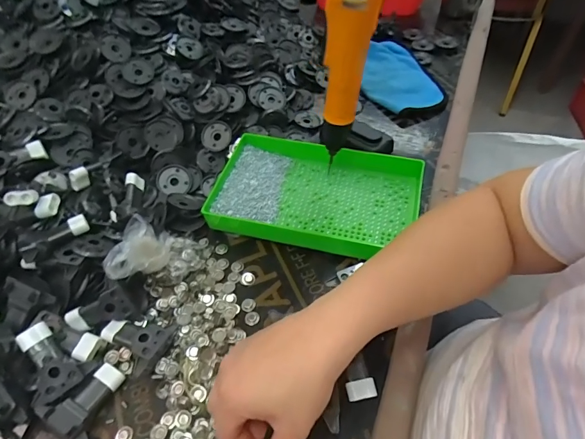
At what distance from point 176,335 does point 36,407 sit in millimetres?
127

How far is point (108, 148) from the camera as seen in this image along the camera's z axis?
0.49 m

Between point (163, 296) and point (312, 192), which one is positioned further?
point (312, 192)

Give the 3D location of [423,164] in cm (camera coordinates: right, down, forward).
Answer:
(16.3, -6.8, 49.0)

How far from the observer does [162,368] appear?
0.37m

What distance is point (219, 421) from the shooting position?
268 millimetres

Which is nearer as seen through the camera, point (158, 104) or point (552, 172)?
point (552, 172)

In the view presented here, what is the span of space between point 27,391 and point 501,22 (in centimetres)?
215.6

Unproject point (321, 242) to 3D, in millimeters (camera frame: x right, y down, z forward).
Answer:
(32, 26, 432)

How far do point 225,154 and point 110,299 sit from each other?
257mm

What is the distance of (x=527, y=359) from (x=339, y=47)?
0.28m

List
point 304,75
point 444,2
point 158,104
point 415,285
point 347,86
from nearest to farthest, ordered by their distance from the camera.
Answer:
point 415,285 < point 347,86 < point 158,104 < point 304,75 < point 444,2

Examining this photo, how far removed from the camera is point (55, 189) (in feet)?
1.46

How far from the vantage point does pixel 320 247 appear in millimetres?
441

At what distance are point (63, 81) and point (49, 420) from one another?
41.4cm

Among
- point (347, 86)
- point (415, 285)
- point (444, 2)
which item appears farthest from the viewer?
point (444, 2)

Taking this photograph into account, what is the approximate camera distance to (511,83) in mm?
2033

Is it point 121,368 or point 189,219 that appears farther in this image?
point 189,219

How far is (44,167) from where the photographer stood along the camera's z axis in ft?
1.53

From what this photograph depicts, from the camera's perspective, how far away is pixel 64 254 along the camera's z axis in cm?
39.2

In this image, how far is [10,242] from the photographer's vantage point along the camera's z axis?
1.363 ft

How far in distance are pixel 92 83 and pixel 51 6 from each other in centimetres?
14.8

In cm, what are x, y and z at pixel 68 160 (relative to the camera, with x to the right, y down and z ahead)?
(-27.5, -7.3, 48.3)
